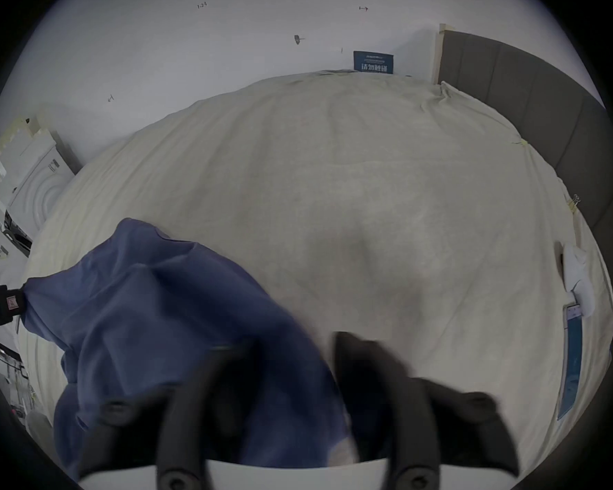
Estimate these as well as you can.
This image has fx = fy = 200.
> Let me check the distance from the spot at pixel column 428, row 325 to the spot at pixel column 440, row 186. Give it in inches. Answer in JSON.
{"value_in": 5.9}
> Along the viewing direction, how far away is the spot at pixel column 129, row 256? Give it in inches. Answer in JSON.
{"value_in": 5.7}
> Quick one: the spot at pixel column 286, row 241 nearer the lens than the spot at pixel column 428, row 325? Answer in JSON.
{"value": false}
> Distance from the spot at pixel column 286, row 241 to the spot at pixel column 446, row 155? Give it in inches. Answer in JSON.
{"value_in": 9.8}
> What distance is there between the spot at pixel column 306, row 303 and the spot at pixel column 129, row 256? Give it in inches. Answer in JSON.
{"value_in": 7.2}
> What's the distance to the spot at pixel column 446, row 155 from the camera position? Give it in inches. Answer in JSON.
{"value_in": 8.2}
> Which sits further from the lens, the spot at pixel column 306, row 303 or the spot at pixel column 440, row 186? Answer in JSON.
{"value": "spot at pixel column 440, row 186"}
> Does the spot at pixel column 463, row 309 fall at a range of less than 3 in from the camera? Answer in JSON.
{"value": false}
